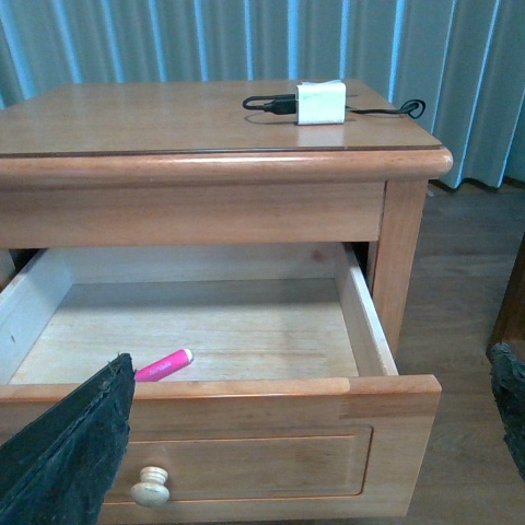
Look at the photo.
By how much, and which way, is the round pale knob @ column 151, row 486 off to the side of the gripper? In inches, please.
3.2in left
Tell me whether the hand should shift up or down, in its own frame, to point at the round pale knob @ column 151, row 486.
down
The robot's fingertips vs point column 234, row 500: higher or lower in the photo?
higher
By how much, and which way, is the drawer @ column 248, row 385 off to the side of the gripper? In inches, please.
0.8in left
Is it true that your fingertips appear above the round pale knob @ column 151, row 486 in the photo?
yes
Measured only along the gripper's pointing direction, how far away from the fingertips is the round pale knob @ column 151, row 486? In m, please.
0.089m
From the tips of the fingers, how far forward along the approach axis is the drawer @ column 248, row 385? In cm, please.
11.2cm
